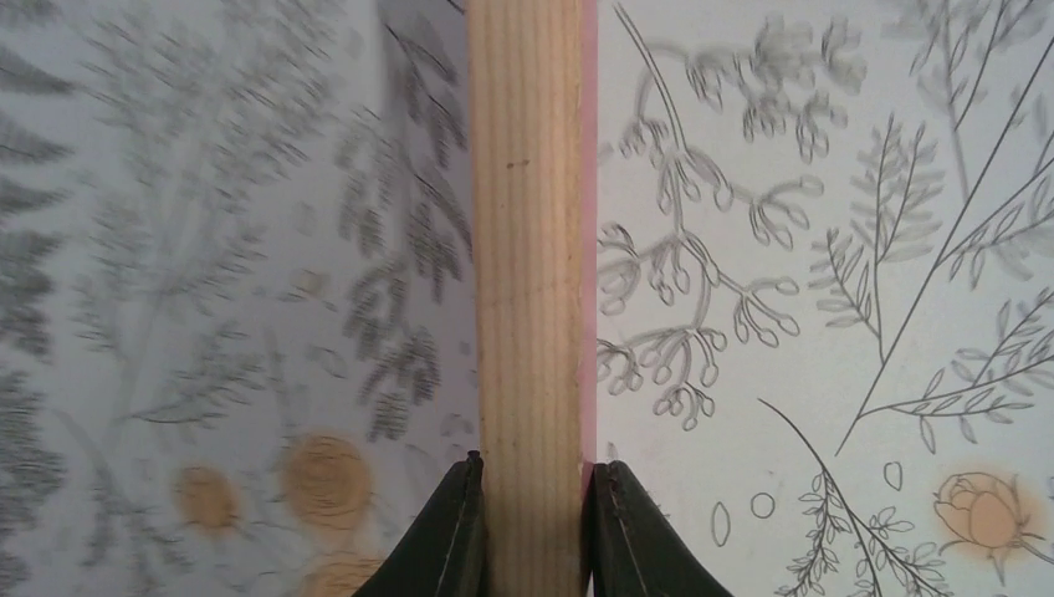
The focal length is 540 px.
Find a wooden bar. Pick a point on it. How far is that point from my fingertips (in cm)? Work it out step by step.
Where the fingertips would meet: at (539, 491), depth ≈ 9.5 cm
Wooden bar: at (530, 249), depth ≈ 7.8 cm
Ahead = object depth − fingertip depth = 7.8 − 9.5 = -1.7 cm
Right of the fingertips ≈ -0.2 cm
Down from the fingertips ≈ -4.1 cm
Straight-line distance = √(ahead² + right² + down²) = √((-1.7)² + (-0.2)² + (-4.1)²) = 4.4 cm
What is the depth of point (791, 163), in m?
0.124
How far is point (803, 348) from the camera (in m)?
0.127
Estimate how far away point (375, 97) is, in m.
0.138
